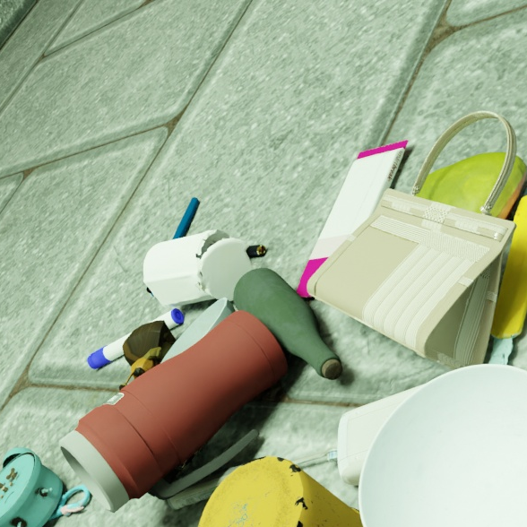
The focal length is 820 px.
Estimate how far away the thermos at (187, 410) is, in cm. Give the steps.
Opposite edges: (82, 480), (269, 330)
Actual span parallel to the image plane: about 21.2 cm
Span in pixels = sqrt((269 - 82)^2 + (480 - 330)^2) = 240 px
Depth = focal length * actual span / span in pixels = 820 * 21.2 / 240 = 72.4 cm
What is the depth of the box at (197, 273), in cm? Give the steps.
Opposite edges: (143, 267), (265, 252)
Actual span parallel to the image plane: about 13.7 cm
Span in pixels = sqrt((265 - 143)^2 + (267 - 252)^2) = 123 px
Depth = focal length * actual span / span in pixels = 820 * 13.7 / 123 = 91.3 cm
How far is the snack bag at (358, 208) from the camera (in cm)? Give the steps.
Opposite edges: (406, 139), (301, 297)
Actual span parallel to the image plane: about 19.4 cm
Span in pixels = sqrt((406 - 301)^2 + (297 - 139)^2) = 190 px
Depth = focal length * actual span / span in pixels = 820 * 19.4 / 190 = 83.7 cm
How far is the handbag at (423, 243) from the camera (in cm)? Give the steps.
Opposite edges: (505, 118), (386, 337)
Actual span parallel to the image plane: about 20.3 cm
Span in pixels = sqrt((505 - 386)^2 + (337 - 118)^2) = 249 px
Depth = focal length * actual span / span in pixels = 820 * 20.3 / 249 = 66.9 cm
